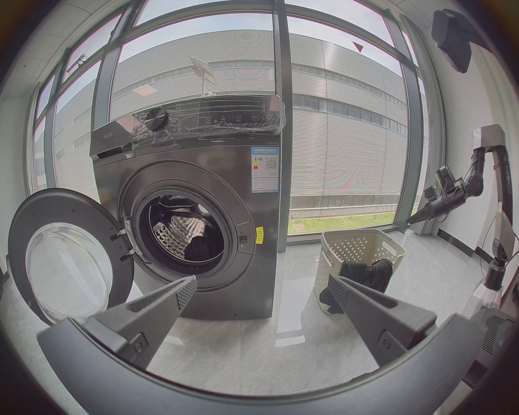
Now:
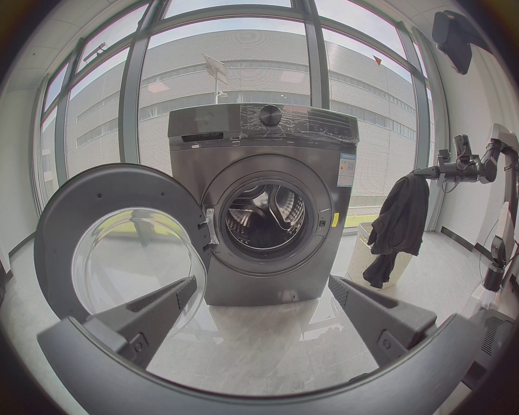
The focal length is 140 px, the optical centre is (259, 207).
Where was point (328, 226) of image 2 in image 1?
[251, 242]
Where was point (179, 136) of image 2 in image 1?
[96, 154]
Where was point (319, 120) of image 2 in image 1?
[215, 109]
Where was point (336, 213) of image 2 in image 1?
[259, 227]
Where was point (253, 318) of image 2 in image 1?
[194, 330]
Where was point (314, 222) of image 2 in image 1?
[233, 237]
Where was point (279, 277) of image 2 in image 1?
[209, 294]
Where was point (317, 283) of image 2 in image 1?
[260, 303]
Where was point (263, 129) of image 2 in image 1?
[150, 135]
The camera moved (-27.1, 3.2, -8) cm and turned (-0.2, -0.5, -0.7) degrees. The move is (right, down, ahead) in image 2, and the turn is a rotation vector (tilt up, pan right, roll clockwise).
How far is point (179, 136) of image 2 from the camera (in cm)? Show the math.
Match in image 1: (96, 154)
Lens distortion: too large to triangulate
Depth ≈ 33.7 cm
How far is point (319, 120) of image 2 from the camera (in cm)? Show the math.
Match in image 1: (215, 109)
Lens distortion: too large to triangulate
Depth ≈ 35.0 cm
